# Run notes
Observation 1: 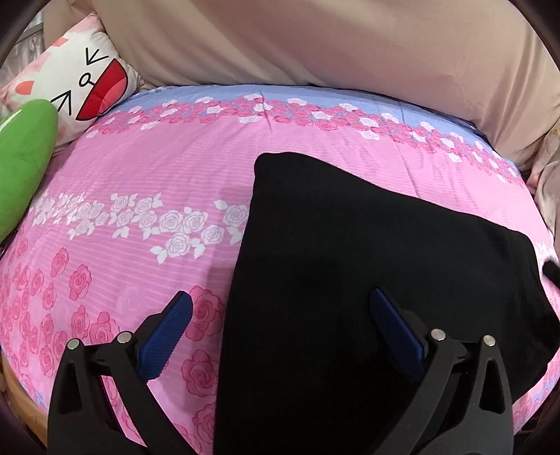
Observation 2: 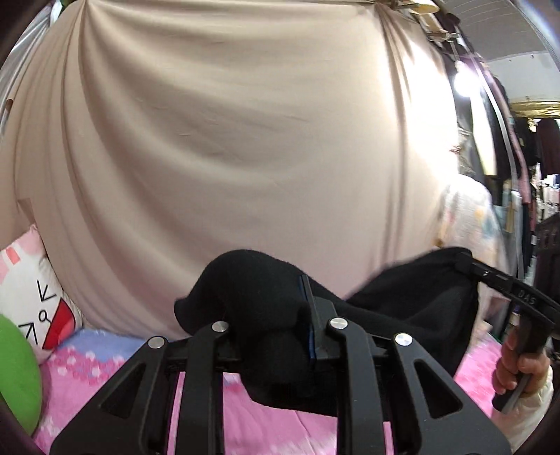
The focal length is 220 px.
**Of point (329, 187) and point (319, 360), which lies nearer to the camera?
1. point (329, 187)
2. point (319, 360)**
2. point (319, 360)

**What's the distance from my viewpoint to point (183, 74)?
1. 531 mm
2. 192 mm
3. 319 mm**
3. 319 mm

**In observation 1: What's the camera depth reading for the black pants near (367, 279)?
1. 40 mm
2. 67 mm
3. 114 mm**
3. 114 mm

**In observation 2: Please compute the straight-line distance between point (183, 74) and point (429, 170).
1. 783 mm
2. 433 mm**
1. 783 mm

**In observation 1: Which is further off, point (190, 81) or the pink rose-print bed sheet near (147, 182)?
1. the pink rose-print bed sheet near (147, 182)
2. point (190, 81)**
2. point (190, 81)

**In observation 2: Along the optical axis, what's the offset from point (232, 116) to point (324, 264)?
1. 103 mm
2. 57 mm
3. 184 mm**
3. 184 mm

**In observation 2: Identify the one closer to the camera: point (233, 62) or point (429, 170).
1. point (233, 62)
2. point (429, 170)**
1. point (233, 62)

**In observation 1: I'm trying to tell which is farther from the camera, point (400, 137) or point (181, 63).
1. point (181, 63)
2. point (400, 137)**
1. point (181, 63)

